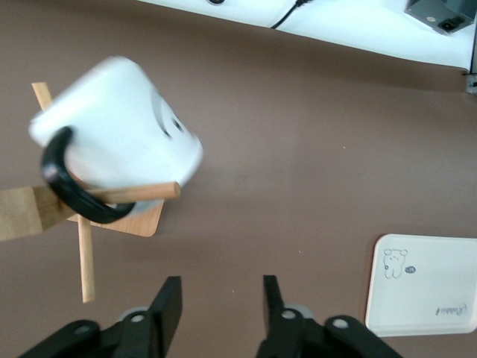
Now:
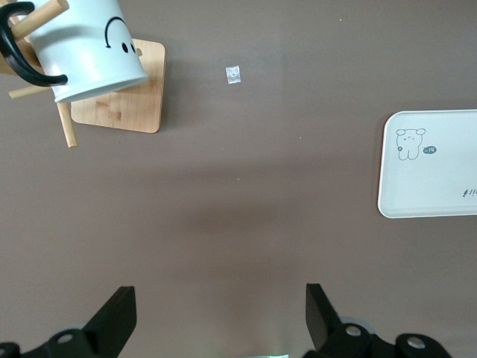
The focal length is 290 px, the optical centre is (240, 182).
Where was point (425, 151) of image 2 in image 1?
[406, 270]
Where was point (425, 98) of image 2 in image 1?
[407, 223]
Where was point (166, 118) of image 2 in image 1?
[165, 221]
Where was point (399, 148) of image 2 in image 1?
[386, 267]
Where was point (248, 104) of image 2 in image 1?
[253, 215]
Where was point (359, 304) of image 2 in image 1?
out of view
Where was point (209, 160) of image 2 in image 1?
[205, 269]
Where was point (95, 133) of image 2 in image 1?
[76, 230]
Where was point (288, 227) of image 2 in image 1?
hidden
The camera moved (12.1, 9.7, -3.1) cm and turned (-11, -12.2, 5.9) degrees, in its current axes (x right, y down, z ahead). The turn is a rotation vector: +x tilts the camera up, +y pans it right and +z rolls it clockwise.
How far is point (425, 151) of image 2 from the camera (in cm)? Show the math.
Match in image 1: (406, 270)
Lens distortion: small
Corrected for the turn = (406, 270) rotated by (11, 12.2, -5.9) degrees = (499, 198)
Disparity in x = 499 − 425 = 74 px
Pixels from centre = 499 − 240 = 259 px
Depth = (focal length × move right − pixels from centre × move ahead) ÷ disparity = (290 × 12.1 − 259 × (-3.1)) ÷ 74 = (3509 − (-802.9)) ÷ 74 = 4311.9 ÷ 74 = 58.3 cm
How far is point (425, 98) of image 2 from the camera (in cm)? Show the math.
Match in image 1: (407, 223)
Lens distortion: small
Corrected for the turn = (407, 223) rotated by (11, 12.2, -5.9) degrees = (503, 145)
Disparity in x = 503 − 425 = 78 px
Pixels from centre = 503 − 240 = 263 px
Depth = (focal length × move right − pixels from centre × move ahead) ÷ disparity = (290 × 12.1 − 263 × (-3.1)) ÷ 78 = (3509 − (-815.3)) ÷ 78 = 4324.3 ÷ 78 = 55.4 cm
